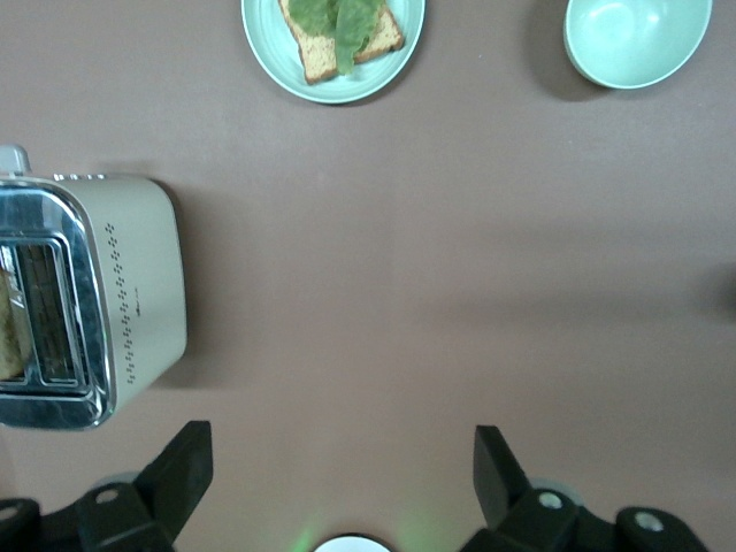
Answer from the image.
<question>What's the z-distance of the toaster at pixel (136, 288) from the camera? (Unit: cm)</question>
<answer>46.1 cm.</answer>
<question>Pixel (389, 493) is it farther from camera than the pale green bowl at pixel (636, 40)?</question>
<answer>Yes.</answer>
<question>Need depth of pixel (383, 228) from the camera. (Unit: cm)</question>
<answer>55.3 cm.</answer>
